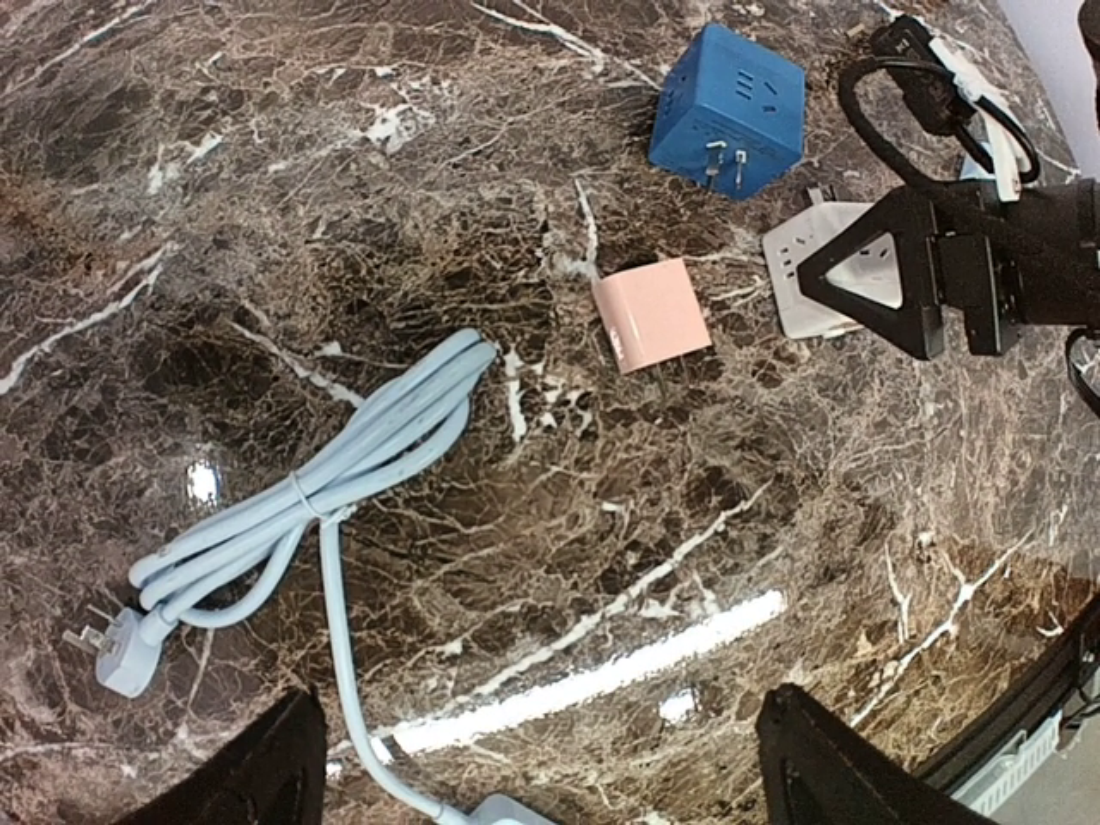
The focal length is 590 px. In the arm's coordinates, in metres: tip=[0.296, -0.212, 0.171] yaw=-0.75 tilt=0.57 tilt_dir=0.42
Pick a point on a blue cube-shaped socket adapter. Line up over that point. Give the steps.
Blue cube-shaped socket adapter: pixel (731, 116)
Spot straight below the gripper: (457, 579)
Gap right in the image ≈ 0.112 m
Gap up in the image ≈ 0.197 m
Image right, in the arm's axes = (cos(yaw), sin(yaw)) = (cos(-0.75), sin(-0.75)) = (0.732, -0.682)
Image up, in the arm's axes = (-sin(yaw), cos(yaw)) = (0.682, 0.732)
Move = gap right * image right + gap up * image up = 0.112 * (0.732, -0.682) + 0.197 * (0.682, 0.732) = (0.216, 0.068) m
Target = tip + move = (0.296, -0.212) + (0.216, 0.068) = (0.512, -0.144) m
Length of the move = sqrt(0.216^2 + 0.068^2) = 0.226 m
Lined up before moving (within 0.02 m)? 0.226 >= 0.02, so no
